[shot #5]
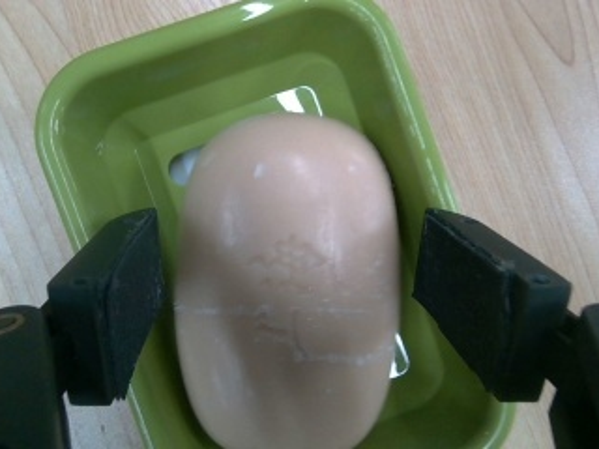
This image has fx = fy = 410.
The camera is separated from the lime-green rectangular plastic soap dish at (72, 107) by 3.7 inches.
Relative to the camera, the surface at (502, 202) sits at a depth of 5.6 inches.
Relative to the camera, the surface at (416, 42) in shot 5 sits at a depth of 5.5 inches.
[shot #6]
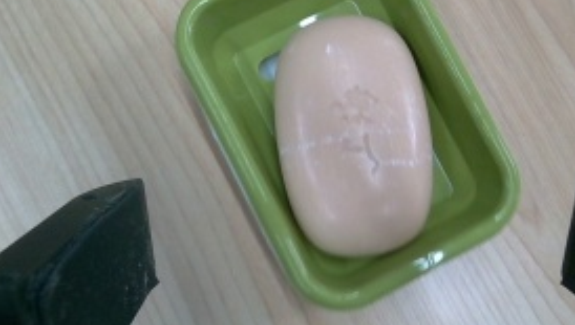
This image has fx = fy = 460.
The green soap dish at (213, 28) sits 7.2 inches from the camera.
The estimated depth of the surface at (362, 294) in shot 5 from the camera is 3.2 inches.
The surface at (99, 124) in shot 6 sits 8.1 inches from the camera.
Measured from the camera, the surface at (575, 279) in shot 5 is 5.8 inches away.
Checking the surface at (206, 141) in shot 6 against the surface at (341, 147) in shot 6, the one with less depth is the surface at (341, 147) in shot 6.
